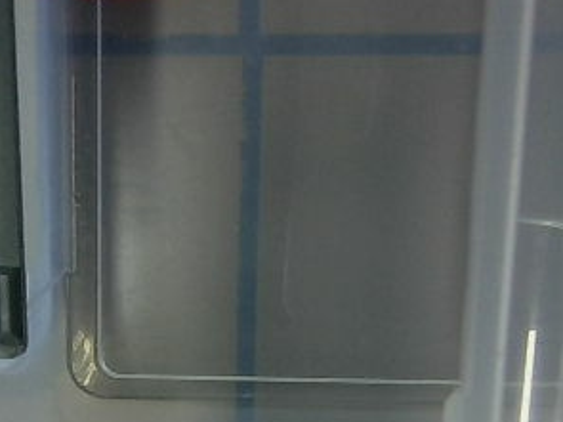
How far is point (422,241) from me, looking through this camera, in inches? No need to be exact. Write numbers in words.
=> Eighteen inches.
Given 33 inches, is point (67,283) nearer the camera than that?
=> Yes.
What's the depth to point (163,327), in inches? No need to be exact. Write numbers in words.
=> Eighteen inches.
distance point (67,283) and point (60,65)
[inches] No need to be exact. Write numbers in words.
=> Four inches.
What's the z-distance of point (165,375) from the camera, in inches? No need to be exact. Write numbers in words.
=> Eighteen inches.
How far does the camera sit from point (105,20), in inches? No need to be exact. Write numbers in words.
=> Seventeen inches.
